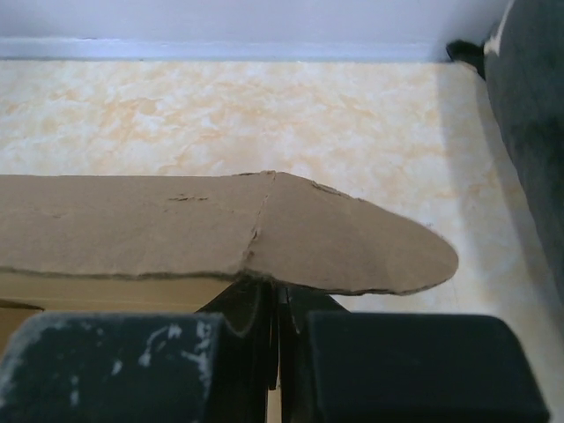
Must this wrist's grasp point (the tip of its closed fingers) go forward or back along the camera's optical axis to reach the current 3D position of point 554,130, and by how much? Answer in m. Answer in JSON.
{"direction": "forward", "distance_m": 0.099}

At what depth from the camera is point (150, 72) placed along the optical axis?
1.566 feet

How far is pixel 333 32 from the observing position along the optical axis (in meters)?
0.446

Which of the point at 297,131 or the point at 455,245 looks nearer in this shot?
the point at 455,245

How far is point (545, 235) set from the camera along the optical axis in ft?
0.902

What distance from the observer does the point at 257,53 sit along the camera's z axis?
0.471 m

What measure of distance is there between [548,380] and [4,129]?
67.8 centimetres

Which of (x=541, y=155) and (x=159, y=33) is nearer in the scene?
(x=541, y=155)

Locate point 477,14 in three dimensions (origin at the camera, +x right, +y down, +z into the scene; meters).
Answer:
(0.230, -0.235, 0.402)

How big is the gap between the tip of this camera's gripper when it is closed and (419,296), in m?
0.230

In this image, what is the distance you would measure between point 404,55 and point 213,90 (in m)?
0.252

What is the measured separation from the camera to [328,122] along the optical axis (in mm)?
415

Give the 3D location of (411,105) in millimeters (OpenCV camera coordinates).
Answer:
(156, -131, 413)

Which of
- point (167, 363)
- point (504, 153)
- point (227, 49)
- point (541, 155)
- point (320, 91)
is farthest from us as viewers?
point (227, 49)

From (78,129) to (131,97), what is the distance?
0.265 feet

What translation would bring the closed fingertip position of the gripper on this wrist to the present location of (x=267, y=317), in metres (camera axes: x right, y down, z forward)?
(0.000, 0.003, -0.071)

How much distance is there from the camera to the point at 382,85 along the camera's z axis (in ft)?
1.405

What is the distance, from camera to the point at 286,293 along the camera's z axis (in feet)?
0.315

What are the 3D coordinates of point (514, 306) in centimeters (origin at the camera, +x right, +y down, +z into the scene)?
(21.4, 8.5, 31.4)

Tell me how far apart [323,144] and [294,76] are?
0.372 feet

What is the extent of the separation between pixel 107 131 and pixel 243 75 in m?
0.191

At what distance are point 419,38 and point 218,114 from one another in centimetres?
27.5

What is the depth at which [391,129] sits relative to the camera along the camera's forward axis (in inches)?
15.84

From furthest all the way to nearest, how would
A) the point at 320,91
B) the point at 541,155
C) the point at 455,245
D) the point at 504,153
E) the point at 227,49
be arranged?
the point at 227,49
the point at 320,91
the point at 504,153
the point at 455,245
the point at 541,155

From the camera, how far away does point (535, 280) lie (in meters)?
0.321

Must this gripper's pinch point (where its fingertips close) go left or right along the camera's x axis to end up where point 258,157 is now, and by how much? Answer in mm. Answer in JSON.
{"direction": "left", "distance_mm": 24}
